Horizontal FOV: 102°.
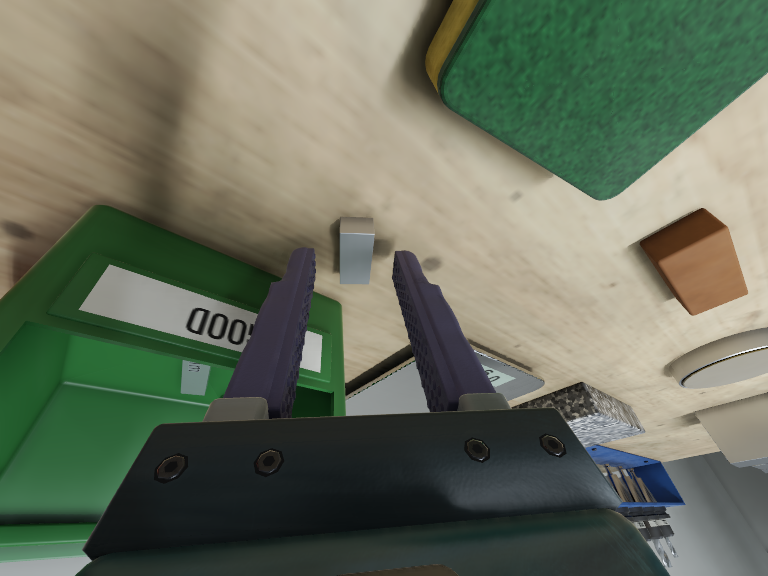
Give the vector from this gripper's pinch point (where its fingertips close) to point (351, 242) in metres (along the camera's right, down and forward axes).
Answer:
(-0.001, -0.011, -0.003)

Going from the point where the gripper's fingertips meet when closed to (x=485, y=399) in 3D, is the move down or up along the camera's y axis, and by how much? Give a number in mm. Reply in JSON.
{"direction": "down", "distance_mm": 42}

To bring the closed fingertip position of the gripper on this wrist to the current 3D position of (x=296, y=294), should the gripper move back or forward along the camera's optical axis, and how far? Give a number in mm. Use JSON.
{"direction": "back", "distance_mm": 48}

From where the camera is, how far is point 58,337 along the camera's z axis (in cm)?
19.3

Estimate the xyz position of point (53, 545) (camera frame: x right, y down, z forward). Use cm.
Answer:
(-23.8, 18.6, 22.3)

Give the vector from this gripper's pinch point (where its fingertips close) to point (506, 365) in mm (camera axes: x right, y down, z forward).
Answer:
(129, 85, 121)

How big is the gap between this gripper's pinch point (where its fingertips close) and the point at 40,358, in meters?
0.190

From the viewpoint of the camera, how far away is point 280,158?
0.141 meters

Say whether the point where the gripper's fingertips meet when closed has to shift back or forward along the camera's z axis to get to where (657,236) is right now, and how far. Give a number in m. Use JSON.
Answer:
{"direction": "forward", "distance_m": 0.026}

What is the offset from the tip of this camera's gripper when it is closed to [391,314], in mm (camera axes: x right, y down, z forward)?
(22, 34, 74)

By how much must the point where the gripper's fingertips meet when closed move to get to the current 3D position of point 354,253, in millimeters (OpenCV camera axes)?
(0, -6, 3)

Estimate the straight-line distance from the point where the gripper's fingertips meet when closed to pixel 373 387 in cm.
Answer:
17.4

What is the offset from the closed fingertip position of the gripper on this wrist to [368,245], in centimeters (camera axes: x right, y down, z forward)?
(0.7, -1.0, -0.1)

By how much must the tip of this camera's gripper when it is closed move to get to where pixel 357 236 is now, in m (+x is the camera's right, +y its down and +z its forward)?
(0.002, -0.014, -0.006)

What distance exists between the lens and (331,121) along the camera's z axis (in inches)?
5.13

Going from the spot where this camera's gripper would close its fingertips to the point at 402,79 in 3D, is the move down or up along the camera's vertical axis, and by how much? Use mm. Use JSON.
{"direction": "up", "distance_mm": 68}

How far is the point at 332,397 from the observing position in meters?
0.173

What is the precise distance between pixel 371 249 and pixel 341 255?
1.7 cm

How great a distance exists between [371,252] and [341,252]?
0.016m

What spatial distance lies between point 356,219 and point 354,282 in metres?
0.040
